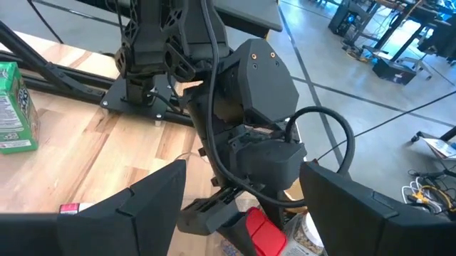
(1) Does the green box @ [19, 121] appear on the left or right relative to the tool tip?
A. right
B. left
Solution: B
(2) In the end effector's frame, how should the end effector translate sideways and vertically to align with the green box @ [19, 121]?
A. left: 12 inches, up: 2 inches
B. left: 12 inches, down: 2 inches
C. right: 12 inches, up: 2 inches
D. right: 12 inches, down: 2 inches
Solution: B
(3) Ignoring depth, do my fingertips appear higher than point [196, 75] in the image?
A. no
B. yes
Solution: A
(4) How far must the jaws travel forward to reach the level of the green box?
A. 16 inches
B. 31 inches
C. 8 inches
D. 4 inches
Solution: C
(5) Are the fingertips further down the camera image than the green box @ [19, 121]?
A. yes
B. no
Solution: A
